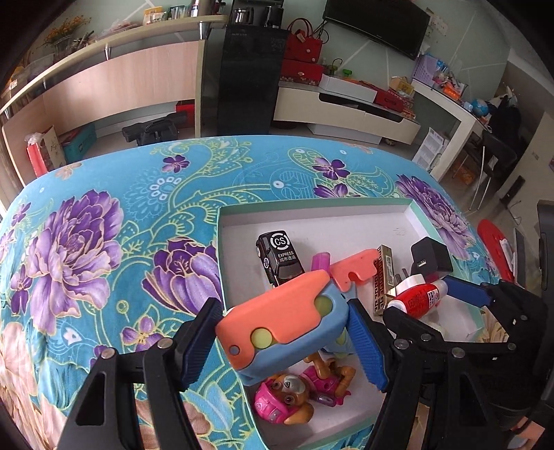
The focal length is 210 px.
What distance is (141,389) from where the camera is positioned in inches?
4.61

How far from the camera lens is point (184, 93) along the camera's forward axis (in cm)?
95.8

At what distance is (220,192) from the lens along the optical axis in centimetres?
25.8

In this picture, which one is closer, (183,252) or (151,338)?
(151,338)

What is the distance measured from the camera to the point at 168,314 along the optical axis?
165 millimetres

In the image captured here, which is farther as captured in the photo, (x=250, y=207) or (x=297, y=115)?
(x=297, y=115)

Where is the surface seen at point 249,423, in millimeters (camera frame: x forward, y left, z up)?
(123, 25, -142)

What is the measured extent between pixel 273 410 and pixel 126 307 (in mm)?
158

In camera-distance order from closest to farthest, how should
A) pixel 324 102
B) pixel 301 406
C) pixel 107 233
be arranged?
pixel 301 406
pixel 107 233
pixel 324 102

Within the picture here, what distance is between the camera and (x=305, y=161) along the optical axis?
0.328 m

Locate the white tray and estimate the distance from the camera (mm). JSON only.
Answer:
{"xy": [311, 204], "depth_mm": 244}

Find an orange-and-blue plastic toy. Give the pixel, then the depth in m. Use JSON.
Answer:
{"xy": [287, 325], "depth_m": 0.102}

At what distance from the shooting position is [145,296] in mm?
170

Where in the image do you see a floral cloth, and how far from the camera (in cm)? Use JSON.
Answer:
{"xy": [104, 242], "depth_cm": 18.7}

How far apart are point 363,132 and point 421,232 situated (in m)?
1.477

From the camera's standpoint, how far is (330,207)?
256 mm

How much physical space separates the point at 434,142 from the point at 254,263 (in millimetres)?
1858

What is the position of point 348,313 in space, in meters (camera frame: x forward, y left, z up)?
(0.109, -0.037, -0.038)

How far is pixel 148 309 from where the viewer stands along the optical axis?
0.163 metres

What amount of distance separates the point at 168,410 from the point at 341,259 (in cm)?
21.7
